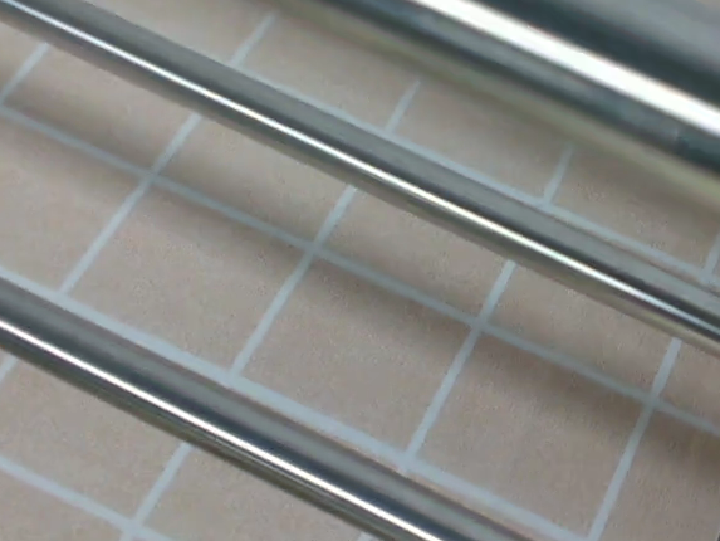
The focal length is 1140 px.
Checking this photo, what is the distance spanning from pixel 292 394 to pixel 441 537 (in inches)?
2.01

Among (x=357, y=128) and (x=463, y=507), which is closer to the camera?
(x=463, y=507)

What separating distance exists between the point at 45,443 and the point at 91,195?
0.223 feet

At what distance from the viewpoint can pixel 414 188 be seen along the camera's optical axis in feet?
1.024

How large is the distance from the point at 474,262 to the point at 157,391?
86 mm

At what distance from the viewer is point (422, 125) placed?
1.056ft

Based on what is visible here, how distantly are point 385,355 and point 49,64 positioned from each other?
13.0 cm

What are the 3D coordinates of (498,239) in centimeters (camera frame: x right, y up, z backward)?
(3.7, 0.8, -30.4)

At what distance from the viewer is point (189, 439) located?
28.3 centimetres

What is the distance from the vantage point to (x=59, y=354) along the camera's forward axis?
29.4 centimetres

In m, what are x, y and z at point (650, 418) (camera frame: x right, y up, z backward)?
(0.073, -0.037, -0.281)

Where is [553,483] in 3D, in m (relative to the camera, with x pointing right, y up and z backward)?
(0.047, -0.052, -0.275)

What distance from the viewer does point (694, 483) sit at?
0.273 m

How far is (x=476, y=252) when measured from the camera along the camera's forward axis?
0.303 m

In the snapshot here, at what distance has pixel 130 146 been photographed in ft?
1.054

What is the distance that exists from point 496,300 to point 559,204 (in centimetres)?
3.5

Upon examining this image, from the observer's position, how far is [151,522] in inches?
10.81

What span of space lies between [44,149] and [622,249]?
15.9cm

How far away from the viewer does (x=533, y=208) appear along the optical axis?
1.014 feet

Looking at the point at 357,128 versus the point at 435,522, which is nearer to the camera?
the point at 435,522
